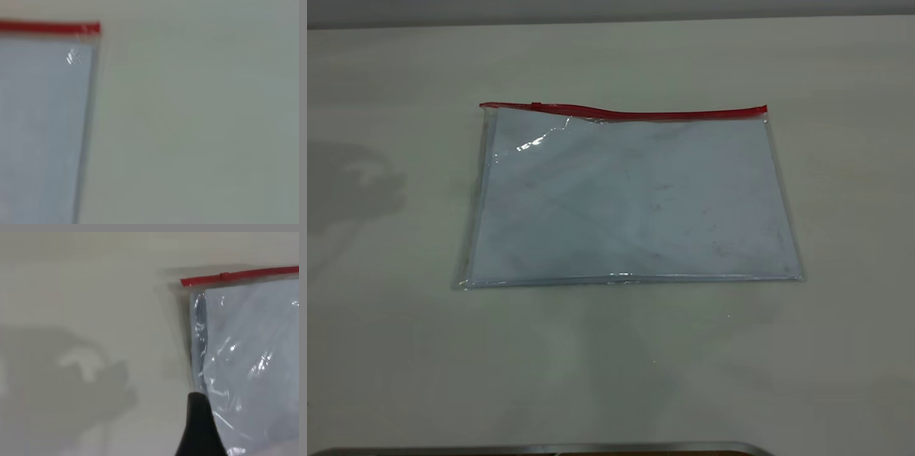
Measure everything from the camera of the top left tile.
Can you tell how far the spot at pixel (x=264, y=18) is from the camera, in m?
0.508 m
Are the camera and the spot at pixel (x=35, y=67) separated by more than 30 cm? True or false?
true
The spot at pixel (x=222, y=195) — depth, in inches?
18.1 in
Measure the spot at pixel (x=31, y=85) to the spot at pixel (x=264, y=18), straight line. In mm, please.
210 mm
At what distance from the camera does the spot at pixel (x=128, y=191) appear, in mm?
465 mm
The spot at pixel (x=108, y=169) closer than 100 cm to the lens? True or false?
true
